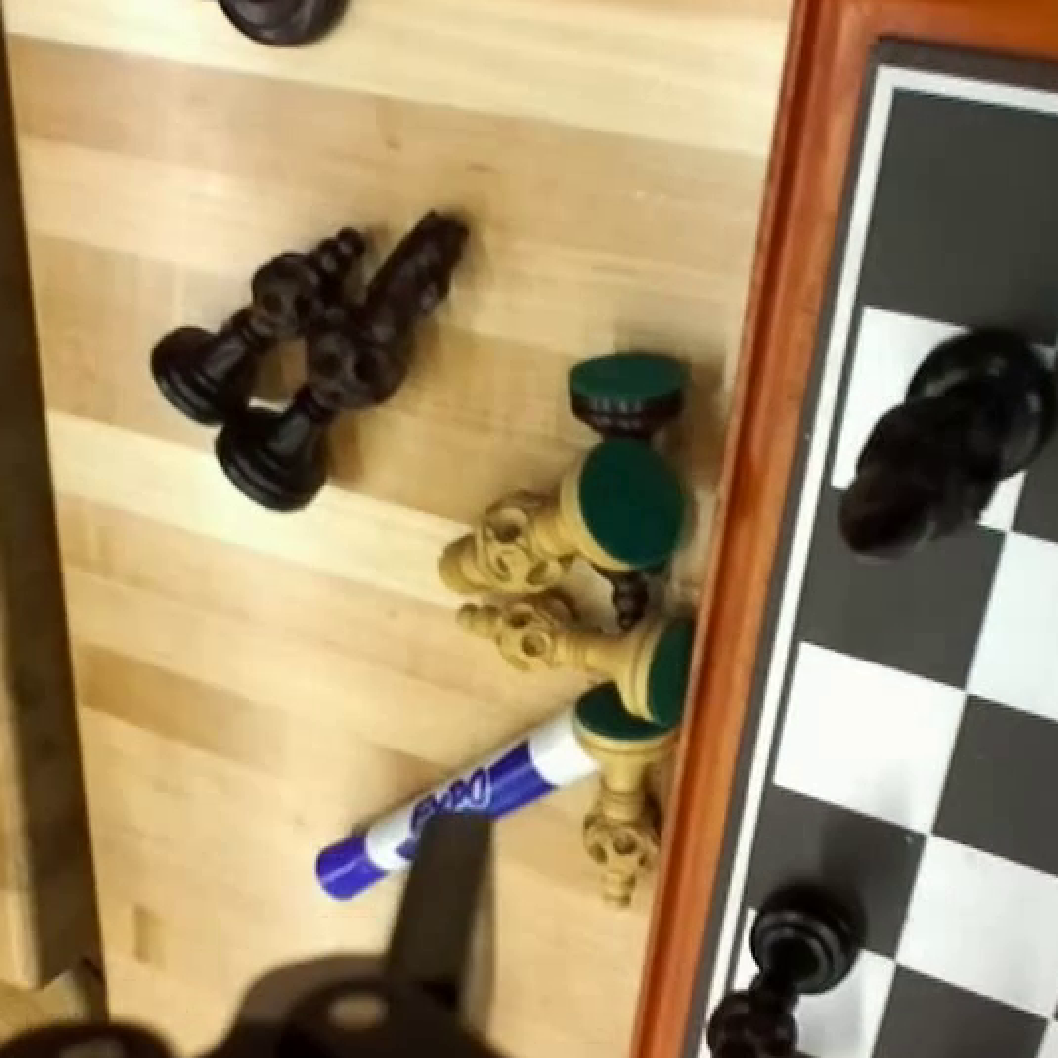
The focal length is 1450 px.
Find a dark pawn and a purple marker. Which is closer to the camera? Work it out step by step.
Dark pawn: pixel (958, 438), depth: about 24.9 cm
Purple marker: pixel (544, 758), depth: about 38.7 cm
Depths: 24.9 < 38.7
Answer: dark pawn
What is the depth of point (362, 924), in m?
0.476
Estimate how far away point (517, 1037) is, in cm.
46.7
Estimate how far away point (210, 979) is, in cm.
52.4
